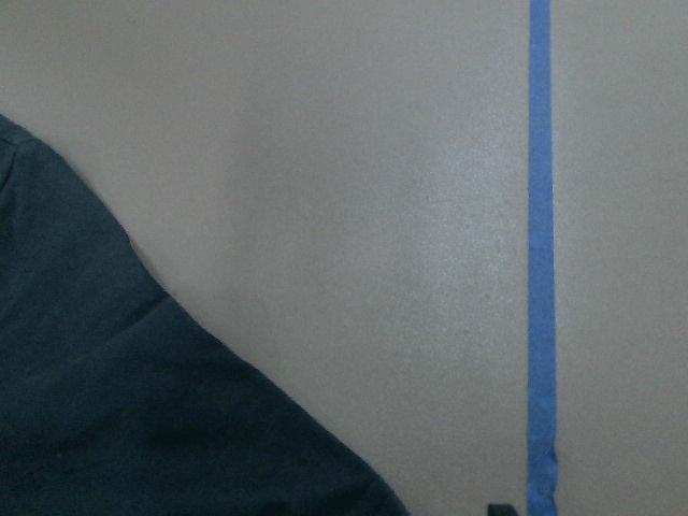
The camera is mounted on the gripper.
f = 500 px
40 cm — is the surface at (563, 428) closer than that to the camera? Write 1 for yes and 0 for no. 1
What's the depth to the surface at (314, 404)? 18.3 cm
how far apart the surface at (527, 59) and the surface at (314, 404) 19.0 cm
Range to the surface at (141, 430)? 18.1 cm
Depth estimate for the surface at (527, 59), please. 24.2 cm
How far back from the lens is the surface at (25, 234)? 21.3 cm
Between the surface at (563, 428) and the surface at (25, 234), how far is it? 22.8 cm
